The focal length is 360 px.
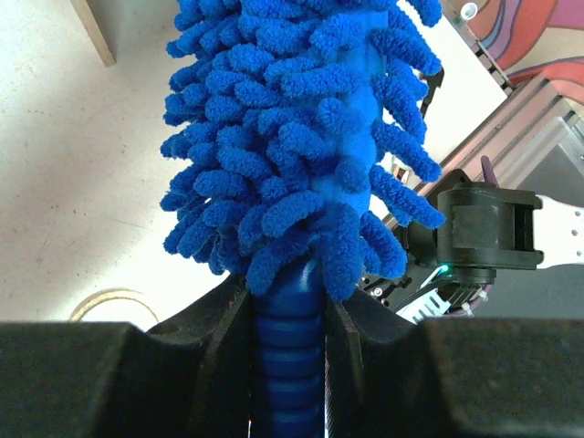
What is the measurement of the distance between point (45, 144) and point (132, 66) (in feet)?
0.392

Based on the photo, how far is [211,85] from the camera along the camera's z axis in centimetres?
10.3

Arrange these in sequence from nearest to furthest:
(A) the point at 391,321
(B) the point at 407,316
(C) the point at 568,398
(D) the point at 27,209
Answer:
(C) the point at 568,398 < (A) the point at 391,321 < (D) the point at 27,209 < (B) the point at 407,316

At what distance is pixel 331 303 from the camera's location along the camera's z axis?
96 millimetres

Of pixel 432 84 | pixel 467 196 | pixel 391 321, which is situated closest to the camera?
pixel 391 321

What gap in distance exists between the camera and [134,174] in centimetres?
36.7

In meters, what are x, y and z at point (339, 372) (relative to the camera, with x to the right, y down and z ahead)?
(0.011, 0.035, 0.080)

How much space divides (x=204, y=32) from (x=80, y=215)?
30.5cm

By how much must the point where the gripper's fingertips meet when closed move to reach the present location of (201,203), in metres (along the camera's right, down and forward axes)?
(-0.028, -0.023, -0.031)

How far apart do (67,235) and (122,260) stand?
0.057 meters

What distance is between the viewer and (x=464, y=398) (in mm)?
31

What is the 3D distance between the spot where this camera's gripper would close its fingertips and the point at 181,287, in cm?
25.0

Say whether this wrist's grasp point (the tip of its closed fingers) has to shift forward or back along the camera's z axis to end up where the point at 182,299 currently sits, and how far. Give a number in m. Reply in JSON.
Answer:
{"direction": "forward", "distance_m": 0.216}

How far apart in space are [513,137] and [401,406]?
0.540 m

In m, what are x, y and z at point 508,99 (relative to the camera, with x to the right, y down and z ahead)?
(0.304, -0.168, 0.498)

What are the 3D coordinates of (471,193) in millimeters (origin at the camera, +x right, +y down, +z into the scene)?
(151, -21, 300)

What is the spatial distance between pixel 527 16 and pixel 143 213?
54.6 centimetres

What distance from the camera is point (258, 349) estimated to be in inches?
4.09

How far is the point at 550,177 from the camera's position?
491 mm

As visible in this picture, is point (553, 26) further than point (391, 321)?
Yes

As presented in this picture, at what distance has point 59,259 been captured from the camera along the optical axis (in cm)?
34.3

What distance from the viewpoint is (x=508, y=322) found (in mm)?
34

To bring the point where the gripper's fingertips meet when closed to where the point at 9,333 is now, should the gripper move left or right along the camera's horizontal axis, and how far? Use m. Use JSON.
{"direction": "left", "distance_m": 0.025}

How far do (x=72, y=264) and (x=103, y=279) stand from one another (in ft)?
0.107

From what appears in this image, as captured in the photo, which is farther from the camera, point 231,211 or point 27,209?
point 27,209

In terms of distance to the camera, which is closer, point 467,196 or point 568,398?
point 568,398

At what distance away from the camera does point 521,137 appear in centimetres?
48.8
